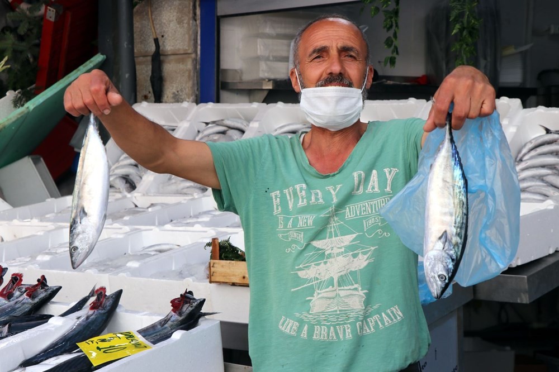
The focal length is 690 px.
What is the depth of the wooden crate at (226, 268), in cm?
317.6
